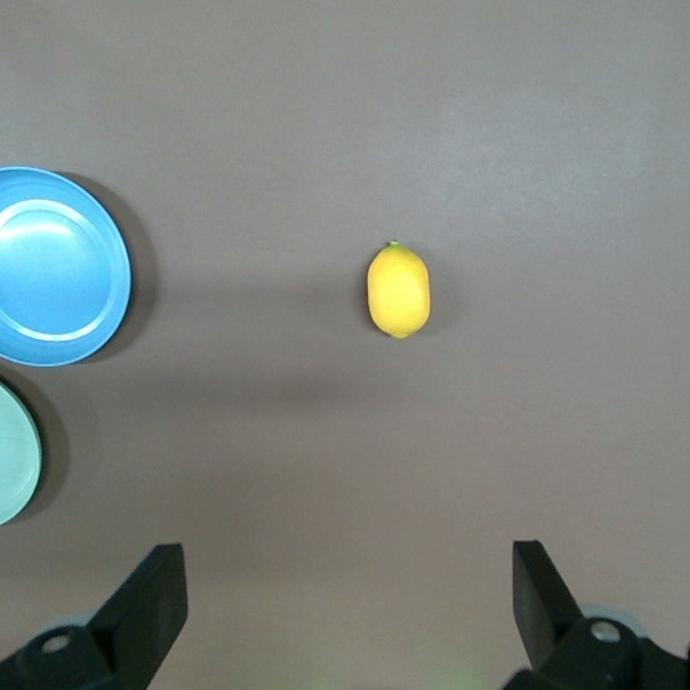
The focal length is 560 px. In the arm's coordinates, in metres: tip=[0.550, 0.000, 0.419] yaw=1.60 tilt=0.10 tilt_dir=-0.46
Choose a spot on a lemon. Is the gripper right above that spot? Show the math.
Lemon: pixel (398, 273)
Spot straight below the gripper: (390, 331)
Offset right in the picture ~ 0.009 m
Offset up in the picture ~ 0.054 m
Picture right, in the arm's axes = (cos(yaw), sin(yaw)) = (cos(1.60), sin(1.60)) = (-0.029, 1.000)
Picture up, in the arm's axes = (-sin(yaw), cos(yaw)) = (-1.000, -0.029)
Move = offset right * picture right + offset up * picture up = 0.009 * (-0.029, 1.000) + 0.054 * (-1.000, -0.029) = (-0.054, 0.007) m
Goal = tip + move = (0.550, 0.000) + (-0.054, 0.007) = (0.496, 0.007) m
Length of the move = sqrt((-0.054)**2 + 0.007**2) = 0.054 m
Lined up (within 0.02 m)? 0.054 >= 0.02, so no
